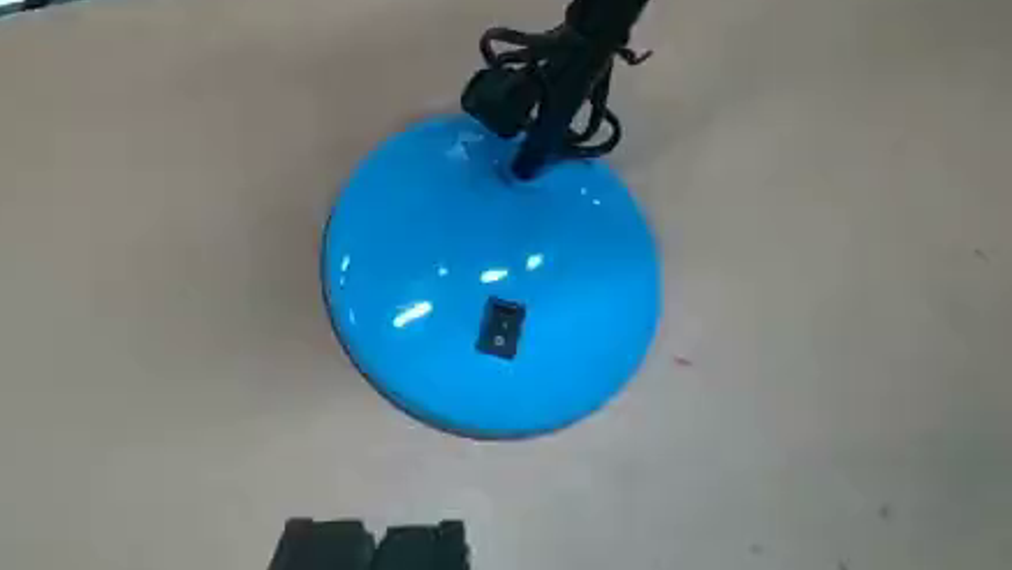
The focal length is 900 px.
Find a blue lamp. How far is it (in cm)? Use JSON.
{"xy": [487, 258], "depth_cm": 36.4}
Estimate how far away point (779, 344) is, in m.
0.384
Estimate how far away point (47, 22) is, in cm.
37.5
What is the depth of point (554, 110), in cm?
31.8
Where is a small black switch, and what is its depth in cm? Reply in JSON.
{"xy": [503, 320], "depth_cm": 32.7}
